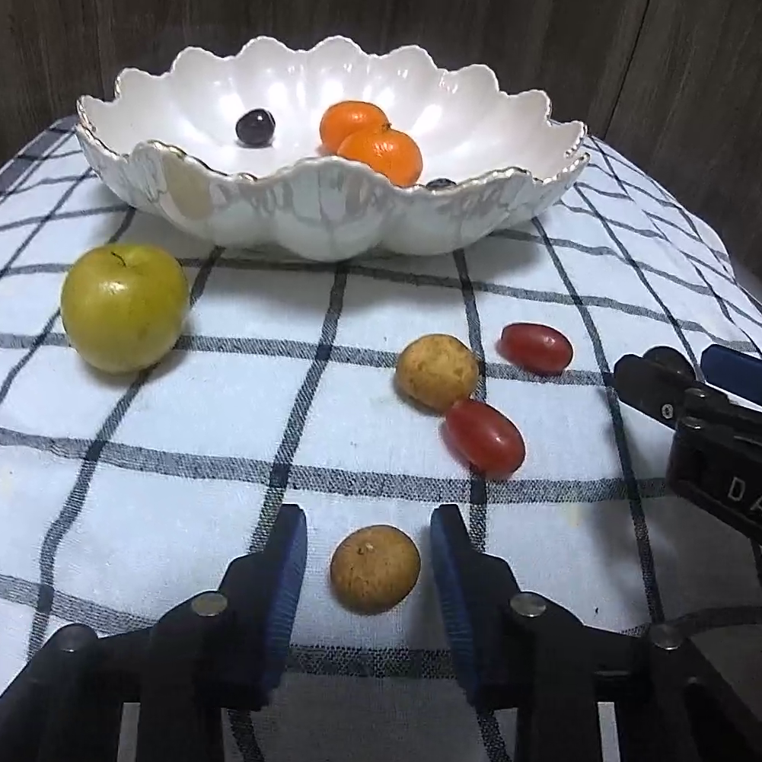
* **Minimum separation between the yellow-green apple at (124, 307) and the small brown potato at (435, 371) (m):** 0.074 metres
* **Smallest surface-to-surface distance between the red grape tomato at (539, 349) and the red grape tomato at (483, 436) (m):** 0.041 metres
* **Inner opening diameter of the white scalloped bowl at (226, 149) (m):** 0.272 metres
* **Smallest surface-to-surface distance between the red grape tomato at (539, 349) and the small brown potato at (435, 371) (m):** 0.030 metres
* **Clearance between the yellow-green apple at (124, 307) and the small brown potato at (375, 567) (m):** 0.088 metres
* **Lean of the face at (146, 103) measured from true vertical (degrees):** 31°
